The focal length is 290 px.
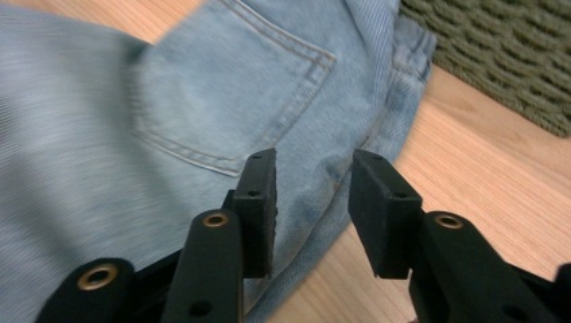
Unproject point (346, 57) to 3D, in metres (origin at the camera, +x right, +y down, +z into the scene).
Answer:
(0.042, -0.070, 0.197)

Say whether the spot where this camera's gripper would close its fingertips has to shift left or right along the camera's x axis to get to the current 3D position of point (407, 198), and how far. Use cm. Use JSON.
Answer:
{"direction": "right", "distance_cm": 2.3}

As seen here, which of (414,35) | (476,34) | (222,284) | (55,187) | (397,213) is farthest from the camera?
(414,35)

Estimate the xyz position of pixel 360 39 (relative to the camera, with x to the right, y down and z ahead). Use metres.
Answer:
(0.051, -0.082, 0.198)

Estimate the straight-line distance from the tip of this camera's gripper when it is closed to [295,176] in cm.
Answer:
5.9

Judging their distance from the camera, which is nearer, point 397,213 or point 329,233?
point 397,213

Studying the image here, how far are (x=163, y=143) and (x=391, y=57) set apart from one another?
0.510 feet

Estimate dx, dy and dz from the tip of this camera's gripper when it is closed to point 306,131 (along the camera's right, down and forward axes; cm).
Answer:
(0.5, -2.6, 7.4)

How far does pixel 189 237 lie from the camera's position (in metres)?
0.067

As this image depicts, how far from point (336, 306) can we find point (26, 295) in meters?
0.133

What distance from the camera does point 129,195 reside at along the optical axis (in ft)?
0.513

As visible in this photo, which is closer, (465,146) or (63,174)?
(63,174)

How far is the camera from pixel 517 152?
0.192 meters

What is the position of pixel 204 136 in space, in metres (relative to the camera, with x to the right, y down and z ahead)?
(-0.052, -0.016, 0.186)

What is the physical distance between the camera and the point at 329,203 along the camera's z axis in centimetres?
16.5

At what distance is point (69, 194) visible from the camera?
0.142m

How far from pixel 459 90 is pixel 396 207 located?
0.188 meters

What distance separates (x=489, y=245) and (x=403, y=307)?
9.4cm

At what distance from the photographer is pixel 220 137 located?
18.6 centimetres

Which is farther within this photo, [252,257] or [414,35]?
[414,35]

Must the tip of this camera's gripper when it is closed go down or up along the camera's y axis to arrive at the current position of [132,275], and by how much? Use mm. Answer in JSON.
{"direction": "down", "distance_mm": 18}

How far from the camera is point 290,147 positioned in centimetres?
18.2

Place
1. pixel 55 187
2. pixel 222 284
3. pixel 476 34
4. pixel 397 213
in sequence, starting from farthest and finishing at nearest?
pixel 476 34 > pixel 55 187 > pixel 397 213 > pixel 222 284

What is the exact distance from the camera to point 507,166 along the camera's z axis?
0.186 metres

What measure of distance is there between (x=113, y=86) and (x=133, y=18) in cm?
10.1

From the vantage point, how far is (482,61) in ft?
0.676

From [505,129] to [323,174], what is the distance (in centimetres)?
13.7
